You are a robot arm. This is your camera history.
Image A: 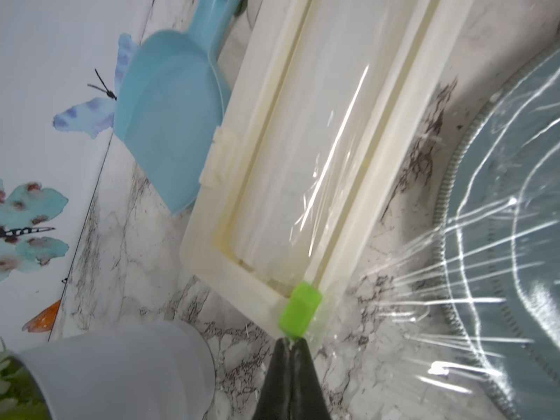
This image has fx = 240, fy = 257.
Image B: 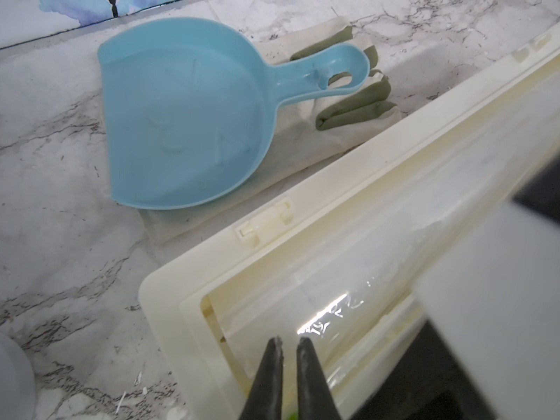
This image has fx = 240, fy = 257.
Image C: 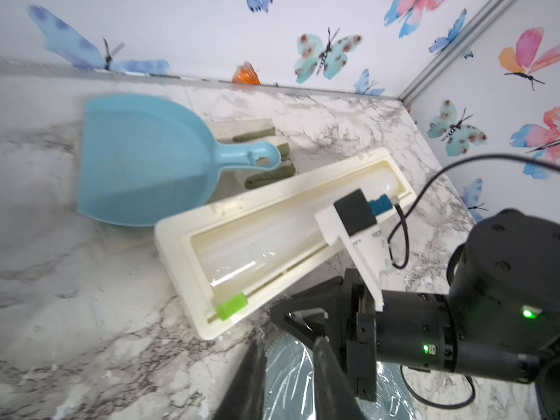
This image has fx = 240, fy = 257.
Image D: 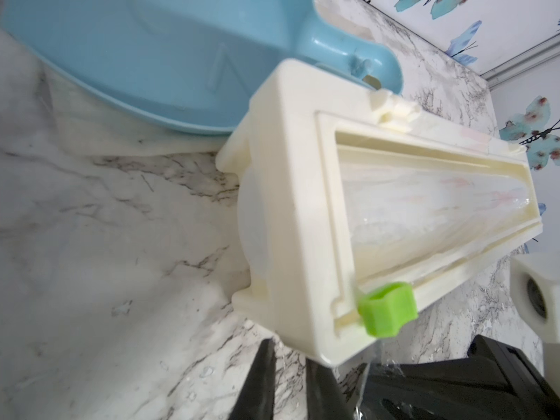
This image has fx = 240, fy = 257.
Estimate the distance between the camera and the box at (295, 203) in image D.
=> About 7.0 cm
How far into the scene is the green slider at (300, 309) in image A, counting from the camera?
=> About 8.9 cm
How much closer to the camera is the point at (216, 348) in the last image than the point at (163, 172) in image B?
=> 5.9 cm
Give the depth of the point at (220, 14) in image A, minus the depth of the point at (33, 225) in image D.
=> 8.6 cm
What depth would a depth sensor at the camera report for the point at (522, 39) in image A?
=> About 13.2 cm
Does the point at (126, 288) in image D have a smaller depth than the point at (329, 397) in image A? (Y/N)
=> Y
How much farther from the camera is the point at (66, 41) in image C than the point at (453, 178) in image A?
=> 13.3 cm
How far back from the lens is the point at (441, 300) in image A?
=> About 14.3 cm
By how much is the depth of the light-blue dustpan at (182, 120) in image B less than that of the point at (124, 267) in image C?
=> 3.1 cm
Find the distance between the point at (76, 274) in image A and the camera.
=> About 33.8 cm
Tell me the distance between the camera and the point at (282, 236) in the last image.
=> About 7.4 cm
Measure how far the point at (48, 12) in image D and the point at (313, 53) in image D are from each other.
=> About 16.2 cm
